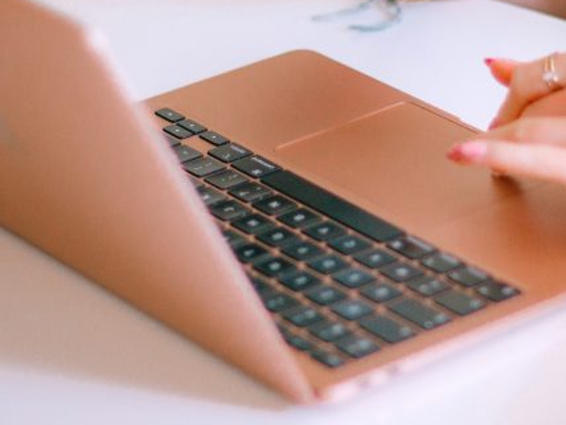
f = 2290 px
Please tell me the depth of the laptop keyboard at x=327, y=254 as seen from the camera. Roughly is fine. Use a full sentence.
From the lens, the laptop keyboard at x=327, y=254 is about 965 mm away.
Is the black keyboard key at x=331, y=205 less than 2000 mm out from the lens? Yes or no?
yes
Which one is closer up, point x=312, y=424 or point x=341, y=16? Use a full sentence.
For point x=312, y=424 versus point x=341, y=16, closer to the camera is point x=312, y=424.
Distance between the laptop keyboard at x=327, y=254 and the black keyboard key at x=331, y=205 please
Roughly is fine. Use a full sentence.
A straight line from the laptop keyboard at x=327, y=254 to the black keyboard key at x=331, y=205 would be 41 mm long.
